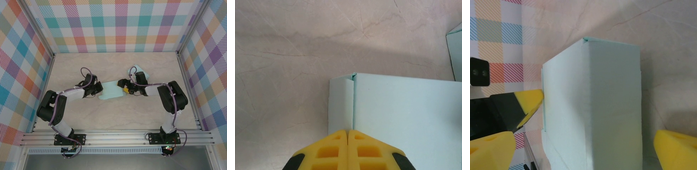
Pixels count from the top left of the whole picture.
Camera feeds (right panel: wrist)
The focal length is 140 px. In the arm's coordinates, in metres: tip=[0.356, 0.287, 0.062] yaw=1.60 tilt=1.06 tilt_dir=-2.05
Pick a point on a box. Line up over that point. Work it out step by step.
Box: at (605, 106)
Spot straight below the gripper: (584, 138)
Gap right in the picture ≈ 0.013 m
Gap up in the picture ≈ 0.023 m
Picture right, in the arm's axes = (cos(yaw), sin(yaw)) = (cos(1.60), sin(1.60)) = (-0.029, 1.000)
Picture up, in the arm's axes = (-sin(yaw), cos(yaw)) = (-1.000, -0.029)
Move = gap right × picture right + gap up × picture up = 0.013 × (-0.029, 1.000) + 0.023 × (-1.000, -0.029) = (-0.023, 0.012) m
New position = tip + move = (0.356, 0.287) + (-0.023, 0.012) = (0.333, 0.299) m
Distance to move = √((-0.023)² + 0.012²) = 0.026 m
Lined up already (within 0.02 m)? 0.026 ≥ 0.02, so no
